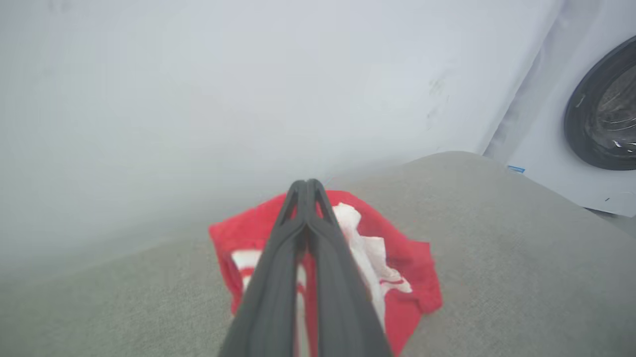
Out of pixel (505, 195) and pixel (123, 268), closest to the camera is pixel (123, 268).
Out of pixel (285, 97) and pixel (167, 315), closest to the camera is pixel (167, 315).
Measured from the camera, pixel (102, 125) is 32.2 cm away.
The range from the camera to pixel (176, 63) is 32.5 cm.
